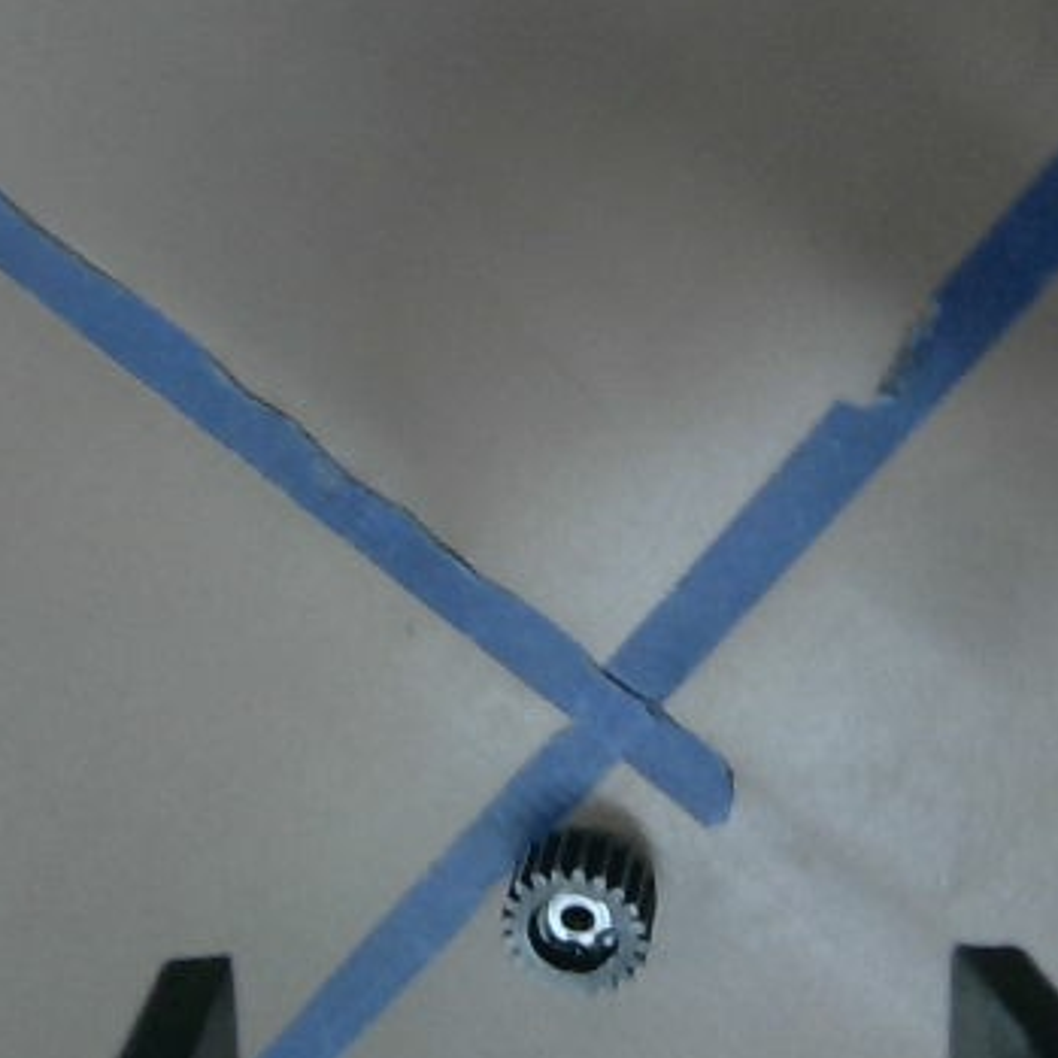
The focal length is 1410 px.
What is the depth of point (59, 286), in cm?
22.0
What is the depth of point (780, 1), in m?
0.189
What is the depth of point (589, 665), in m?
0.220
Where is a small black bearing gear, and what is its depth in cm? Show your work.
Position in the image: (580, 907)
Edges: (515, 873), (651, 941)
Size in the image = √((651 − 515)² + (941 − 873)²) = 152 px
True size ≈ 2.4 cm
Distance from the camera = focal length × true size / size in the image = 1410 × 2.4 / 152 = 22.3 cm
